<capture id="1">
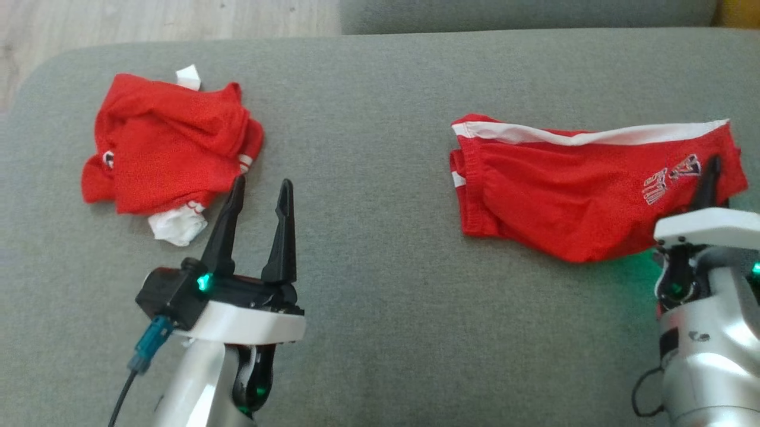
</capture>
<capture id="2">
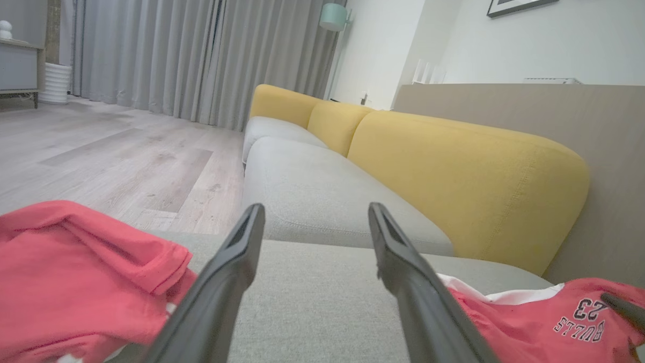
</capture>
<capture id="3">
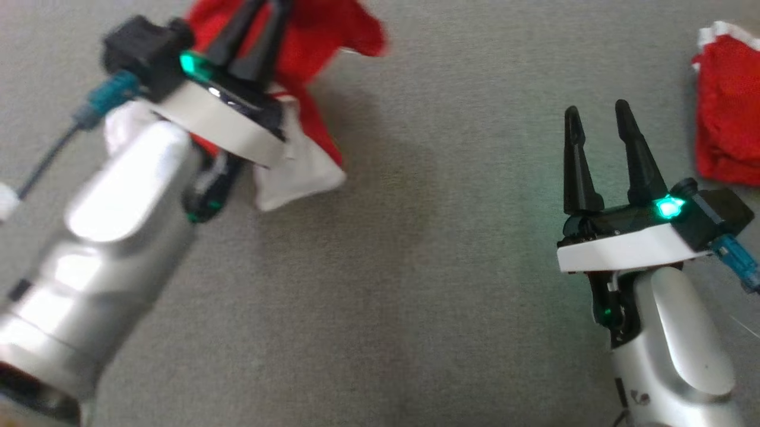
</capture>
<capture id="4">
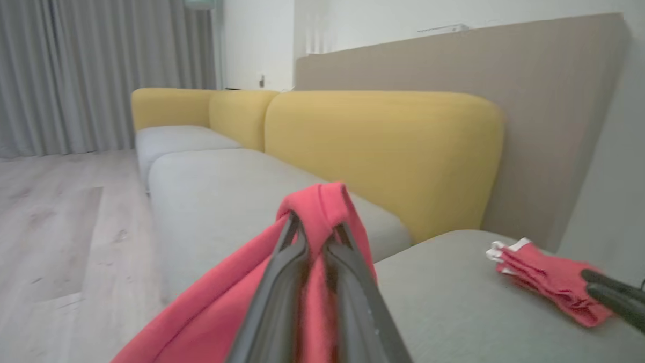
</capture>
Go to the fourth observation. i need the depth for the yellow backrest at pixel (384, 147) 823mm or so.
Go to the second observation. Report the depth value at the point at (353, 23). The depth is 2982mm.
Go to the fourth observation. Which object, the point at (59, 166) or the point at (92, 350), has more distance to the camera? My answer is the point at (59, 166).
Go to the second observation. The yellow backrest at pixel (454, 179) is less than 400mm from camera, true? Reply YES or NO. NO.
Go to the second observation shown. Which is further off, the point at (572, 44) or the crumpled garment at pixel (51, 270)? The point at (572, 44), I'd say.
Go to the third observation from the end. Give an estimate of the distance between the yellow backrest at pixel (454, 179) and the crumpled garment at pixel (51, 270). About 927mm.
